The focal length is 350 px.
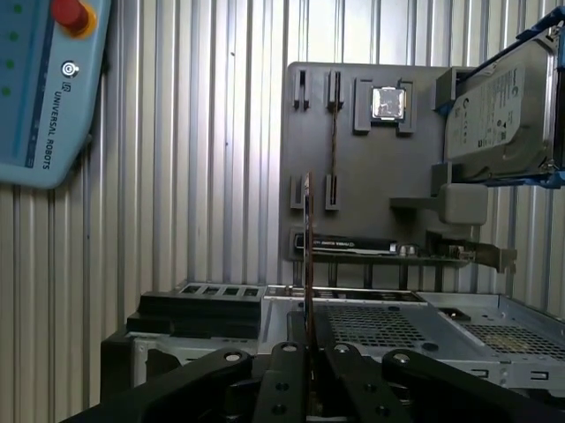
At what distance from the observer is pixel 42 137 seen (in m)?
0.348

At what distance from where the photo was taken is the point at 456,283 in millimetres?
386

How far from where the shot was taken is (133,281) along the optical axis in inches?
15.24

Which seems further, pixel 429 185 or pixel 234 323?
pixel 429 185

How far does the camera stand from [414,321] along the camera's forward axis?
0.936ft

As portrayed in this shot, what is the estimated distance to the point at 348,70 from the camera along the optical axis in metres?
0.371

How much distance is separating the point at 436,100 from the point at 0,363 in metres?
0.568

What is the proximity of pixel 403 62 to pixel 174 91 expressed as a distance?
252 mm

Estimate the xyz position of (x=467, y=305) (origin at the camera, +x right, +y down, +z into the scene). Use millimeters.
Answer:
(201, 99, 377)

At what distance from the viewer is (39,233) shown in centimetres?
38.8

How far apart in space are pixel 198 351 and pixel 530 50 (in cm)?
30.9

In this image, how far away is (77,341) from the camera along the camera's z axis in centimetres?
39.2

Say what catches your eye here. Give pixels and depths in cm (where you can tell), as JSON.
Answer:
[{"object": "ram", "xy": [306, 228]}, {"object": "blue-framed hard drive", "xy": [498, 98], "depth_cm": 28.1}, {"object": "tray", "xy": [371, 185], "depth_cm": 37.6}, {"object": "silver CPU chip", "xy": [388, 100], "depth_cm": 36.1}]

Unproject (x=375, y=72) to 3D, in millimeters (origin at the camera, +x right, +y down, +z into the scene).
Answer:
(99, -152, 370)

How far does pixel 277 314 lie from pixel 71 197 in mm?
269

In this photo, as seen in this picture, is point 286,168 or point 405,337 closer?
point 405,337

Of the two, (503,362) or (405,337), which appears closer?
(503,362)

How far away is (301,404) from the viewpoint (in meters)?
0.083
